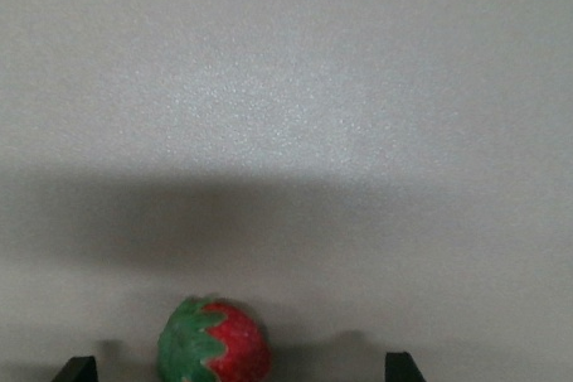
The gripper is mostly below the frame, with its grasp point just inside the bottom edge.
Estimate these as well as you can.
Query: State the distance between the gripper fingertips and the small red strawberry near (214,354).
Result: roughly 28 millimetres
